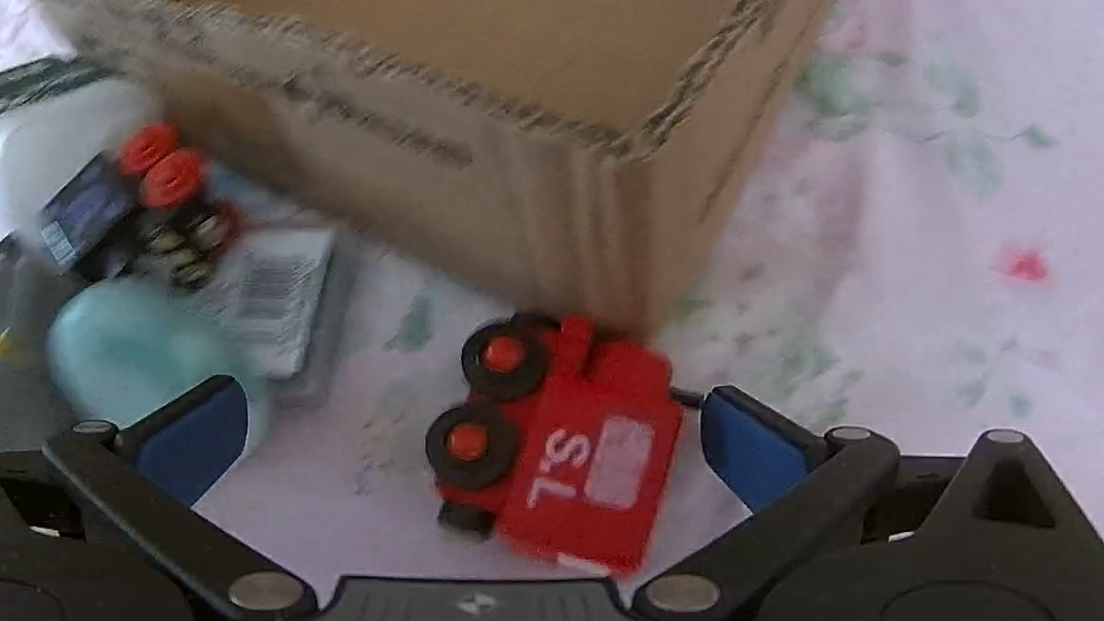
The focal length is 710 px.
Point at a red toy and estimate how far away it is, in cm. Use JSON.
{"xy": [555, 457], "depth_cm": 13.1}
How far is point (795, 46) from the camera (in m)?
0.173
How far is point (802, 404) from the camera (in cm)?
15.1
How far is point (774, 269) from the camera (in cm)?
17.4
